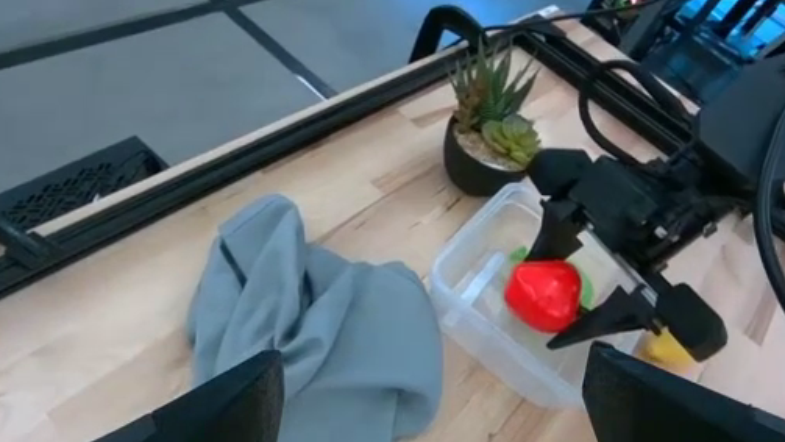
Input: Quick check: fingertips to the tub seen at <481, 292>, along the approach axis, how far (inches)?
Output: 14.1 inches
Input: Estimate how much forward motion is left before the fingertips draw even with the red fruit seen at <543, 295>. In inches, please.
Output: 10.5 inches
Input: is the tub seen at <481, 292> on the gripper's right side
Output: yes
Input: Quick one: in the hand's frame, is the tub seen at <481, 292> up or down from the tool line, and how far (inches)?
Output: 4.7 inches down
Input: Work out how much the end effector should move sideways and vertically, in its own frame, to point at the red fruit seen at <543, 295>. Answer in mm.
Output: 112 millimetres to the right, then 88 millimetres down
